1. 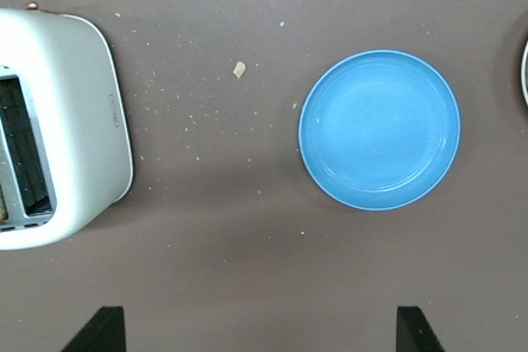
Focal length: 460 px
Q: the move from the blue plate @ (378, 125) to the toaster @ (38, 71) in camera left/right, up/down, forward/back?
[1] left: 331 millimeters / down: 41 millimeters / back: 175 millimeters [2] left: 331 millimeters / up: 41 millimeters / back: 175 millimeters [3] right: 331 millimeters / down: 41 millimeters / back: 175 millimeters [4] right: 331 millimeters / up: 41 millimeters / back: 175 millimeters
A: 2
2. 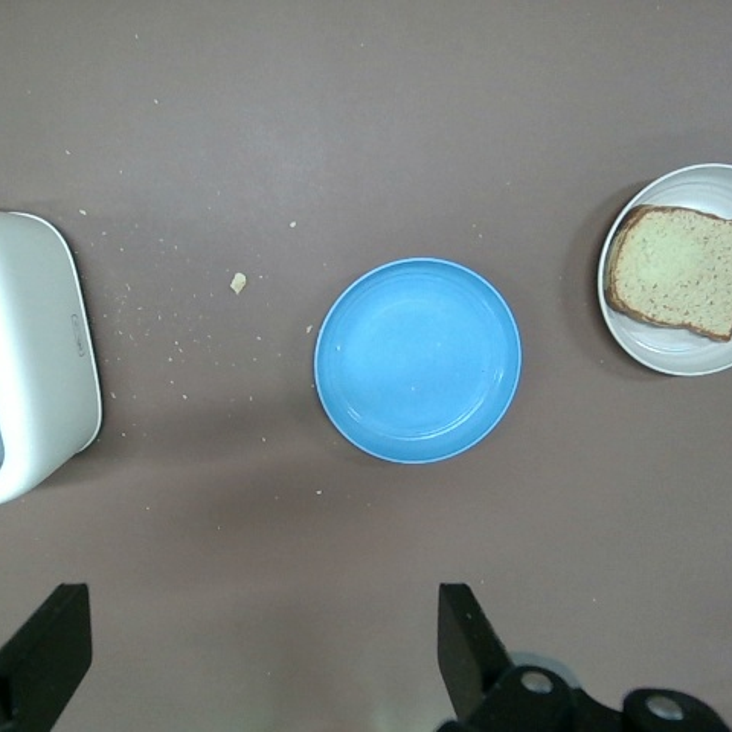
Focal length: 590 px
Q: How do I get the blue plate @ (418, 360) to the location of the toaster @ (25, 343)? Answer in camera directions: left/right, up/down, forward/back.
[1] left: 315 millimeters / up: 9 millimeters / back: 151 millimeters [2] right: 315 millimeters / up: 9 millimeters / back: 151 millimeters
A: 1
